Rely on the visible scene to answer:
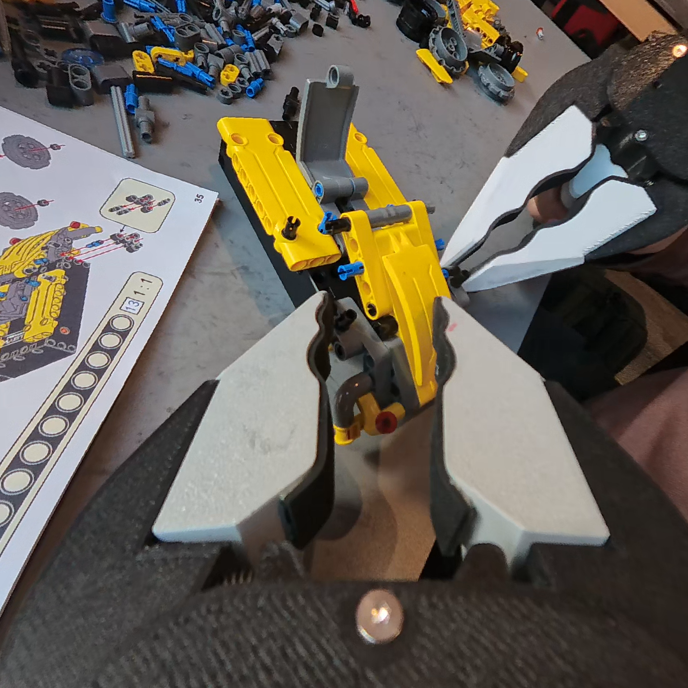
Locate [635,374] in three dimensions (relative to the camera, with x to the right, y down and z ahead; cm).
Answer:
(102.9, 10.7, 130.2)

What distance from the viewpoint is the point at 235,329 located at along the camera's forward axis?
168mm

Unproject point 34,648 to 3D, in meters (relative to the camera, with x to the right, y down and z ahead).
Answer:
(-0.038, 0.038, 0.055)

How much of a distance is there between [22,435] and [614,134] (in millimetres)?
263

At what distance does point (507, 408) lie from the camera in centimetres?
8.3

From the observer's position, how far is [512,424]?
0.079 meters

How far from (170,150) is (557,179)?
0.184 m

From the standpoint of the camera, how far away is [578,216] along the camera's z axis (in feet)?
0.584

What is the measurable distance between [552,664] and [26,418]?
0.138 m

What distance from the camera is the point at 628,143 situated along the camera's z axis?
6.89 inches

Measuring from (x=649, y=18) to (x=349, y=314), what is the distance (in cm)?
65.6

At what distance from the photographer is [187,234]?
0.573ft

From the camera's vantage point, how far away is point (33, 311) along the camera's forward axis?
14.1 cm

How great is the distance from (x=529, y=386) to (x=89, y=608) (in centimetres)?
8.6

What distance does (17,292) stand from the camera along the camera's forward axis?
14.3 centimetres

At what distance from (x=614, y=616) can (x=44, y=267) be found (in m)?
0.182

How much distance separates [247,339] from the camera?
0.168m

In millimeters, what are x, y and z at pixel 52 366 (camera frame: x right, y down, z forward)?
(-89, 7, 135)
